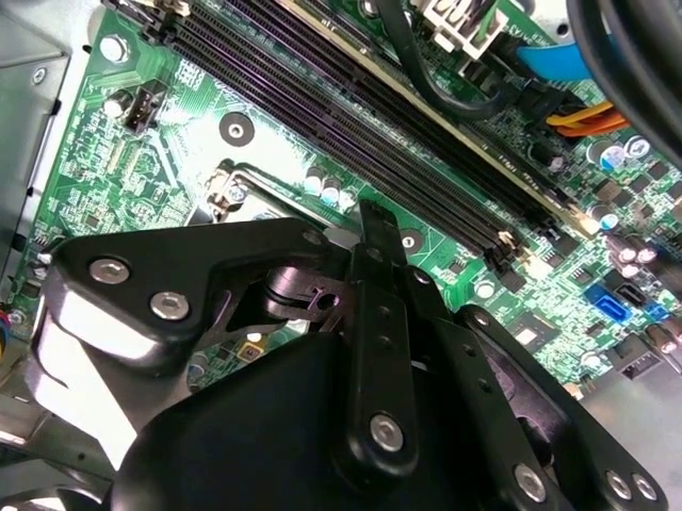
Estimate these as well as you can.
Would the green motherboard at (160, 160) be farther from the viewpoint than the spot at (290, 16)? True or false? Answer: true
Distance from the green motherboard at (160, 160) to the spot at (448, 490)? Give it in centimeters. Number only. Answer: 13.7
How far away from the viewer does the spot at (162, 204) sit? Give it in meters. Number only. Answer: 0.159
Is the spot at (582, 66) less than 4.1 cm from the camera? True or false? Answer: false
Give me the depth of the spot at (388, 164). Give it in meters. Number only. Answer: 0.144
